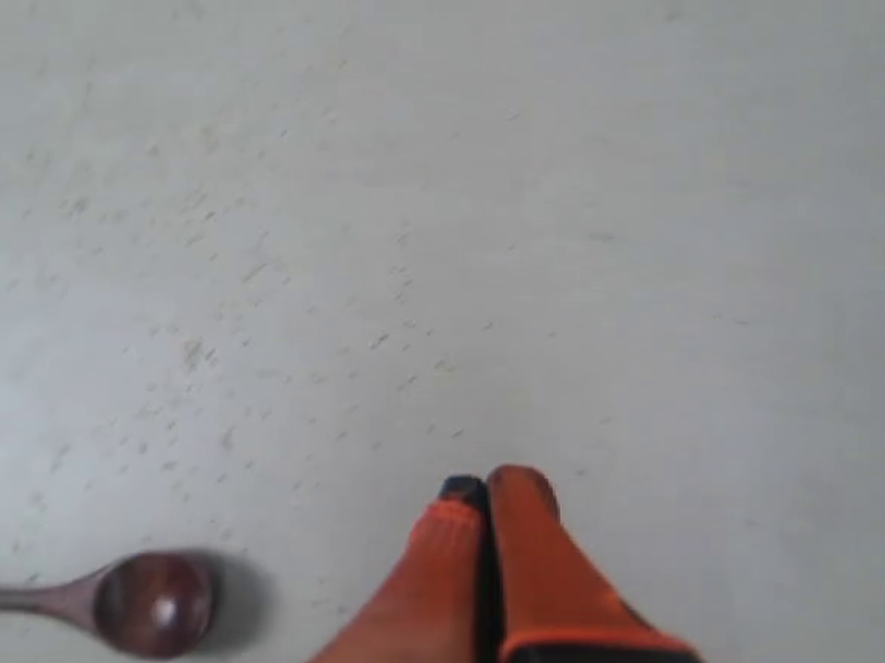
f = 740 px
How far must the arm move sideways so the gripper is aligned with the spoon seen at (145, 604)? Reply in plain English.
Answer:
The lateral offset of the spoon seen at (145, 604) from the gripper fingertips is 12.0 centimeters left.
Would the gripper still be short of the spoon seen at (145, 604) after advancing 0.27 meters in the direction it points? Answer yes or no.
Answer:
no
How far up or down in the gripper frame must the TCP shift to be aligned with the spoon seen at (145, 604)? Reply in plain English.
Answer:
The up/down move of the end effector in its own frame that lines it up with the spoon seen at (145, 604) is 11.2 centimeters down.
